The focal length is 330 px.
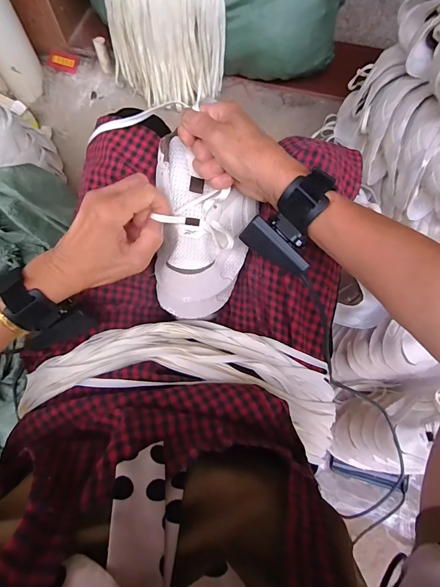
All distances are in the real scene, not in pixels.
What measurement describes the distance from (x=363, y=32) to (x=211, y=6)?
49.6cm

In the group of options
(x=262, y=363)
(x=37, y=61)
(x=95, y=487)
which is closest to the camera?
(x=95, y=487)

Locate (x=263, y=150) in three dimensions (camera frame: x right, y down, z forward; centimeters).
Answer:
(3.8, -12.4, 28.4)

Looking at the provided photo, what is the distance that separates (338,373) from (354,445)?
5.72 inches

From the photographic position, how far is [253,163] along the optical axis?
28.3cm

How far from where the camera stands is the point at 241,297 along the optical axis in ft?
1.31

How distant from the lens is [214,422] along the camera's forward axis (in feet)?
0.94

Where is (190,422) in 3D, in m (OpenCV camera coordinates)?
(-0.025, 0.111, 0.283)

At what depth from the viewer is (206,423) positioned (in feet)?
0.94

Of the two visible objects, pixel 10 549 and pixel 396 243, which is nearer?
pixel 10 549

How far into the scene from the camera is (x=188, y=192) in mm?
351

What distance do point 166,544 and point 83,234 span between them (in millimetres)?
245

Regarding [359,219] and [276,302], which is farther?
[276,302]

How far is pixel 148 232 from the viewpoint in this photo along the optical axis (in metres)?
0.32

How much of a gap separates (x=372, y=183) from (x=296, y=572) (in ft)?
2.37

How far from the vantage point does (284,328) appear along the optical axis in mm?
364

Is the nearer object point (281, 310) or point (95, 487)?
point (95, 487)

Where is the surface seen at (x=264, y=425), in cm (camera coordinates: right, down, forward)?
(4.2, 12.3, 30.5)

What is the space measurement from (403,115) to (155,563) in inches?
28.85

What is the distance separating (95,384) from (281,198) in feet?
0.84

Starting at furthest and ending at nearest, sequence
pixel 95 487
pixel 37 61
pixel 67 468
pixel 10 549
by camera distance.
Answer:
1. pixel 37 61
2. pixel 67 468
3. pixel 95 487
4. pixel 10 549

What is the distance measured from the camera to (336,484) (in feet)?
2.20

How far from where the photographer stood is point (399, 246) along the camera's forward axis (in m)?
0.24
